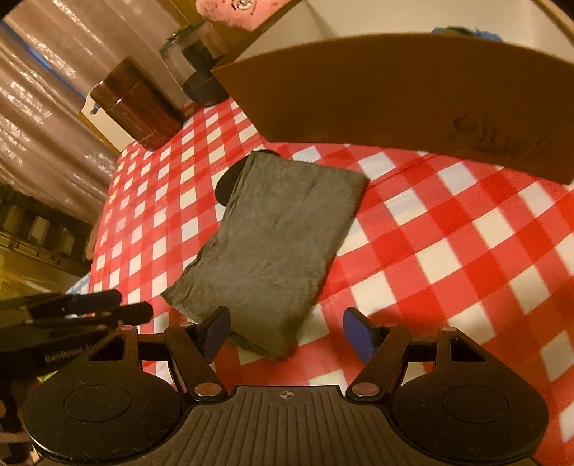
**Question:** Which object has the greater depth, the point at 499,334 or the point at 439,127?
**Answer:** the point at 439,127

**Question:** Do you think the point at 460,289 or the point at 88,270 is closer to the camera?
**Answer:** the point at 460,289

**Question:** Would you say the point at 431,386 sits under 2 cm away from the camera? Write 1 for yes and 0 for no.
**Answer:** 0

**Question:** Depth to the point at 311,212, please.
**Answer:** 22.4 cm

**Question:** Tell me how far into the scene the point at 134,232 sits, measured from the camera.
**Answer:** 36.9 cm

